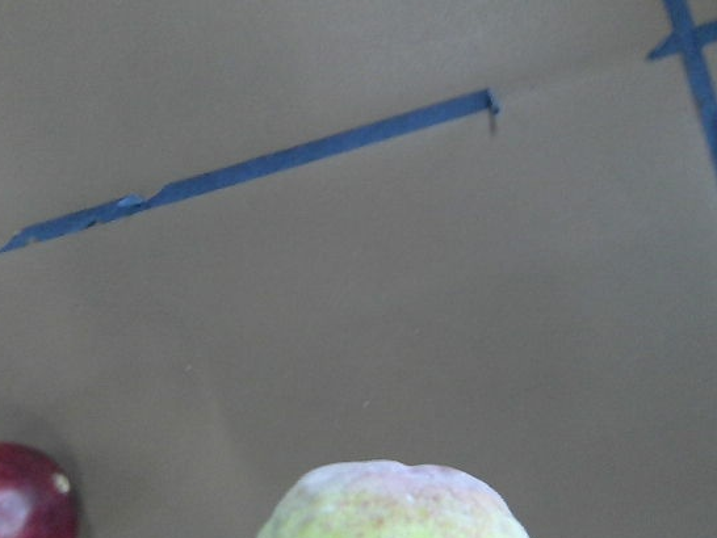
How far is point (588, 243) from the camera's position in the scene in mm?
292

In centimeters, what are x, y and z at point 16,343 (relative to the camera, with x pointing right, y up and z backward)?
(-17.7, -3.9, -31.0)

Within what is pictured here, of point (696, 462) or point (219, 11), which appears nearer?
point (696, 462)

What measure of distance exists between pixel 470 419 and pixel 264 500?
106mm

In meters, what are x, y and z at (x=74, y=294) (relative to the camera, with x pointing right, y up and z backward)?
(-0.147, -0.013, -0.310)

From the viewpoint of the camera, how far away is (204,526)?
0.292 m

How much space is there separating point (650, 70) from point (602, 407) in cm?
16.3

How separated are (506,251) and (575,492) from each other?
0.116 meters

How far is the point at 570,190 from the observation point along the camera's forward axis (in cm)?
29.5

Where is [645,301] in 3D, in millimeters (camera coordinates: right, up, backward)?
(134, -15, -287)

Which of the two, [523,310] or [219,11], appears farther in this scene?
[219,11]

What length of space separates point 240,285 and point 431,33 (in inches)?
6.28

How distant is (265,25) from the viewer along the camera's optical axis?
1.039 feet

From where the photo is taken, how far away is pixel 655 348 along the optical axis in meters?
0.284

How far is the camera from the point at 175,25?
321mm

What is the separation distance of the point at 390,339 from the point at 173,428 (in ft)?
0.381

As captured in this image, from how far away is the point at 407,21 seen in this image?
0.310 meters

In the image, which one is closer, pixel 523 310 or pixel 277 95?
pixel 523 310

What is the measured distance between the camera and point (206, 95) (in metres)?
0.315

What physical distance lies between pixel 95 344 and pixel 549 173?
0.242 metres

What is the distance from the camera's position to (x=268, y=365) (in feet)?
0.977
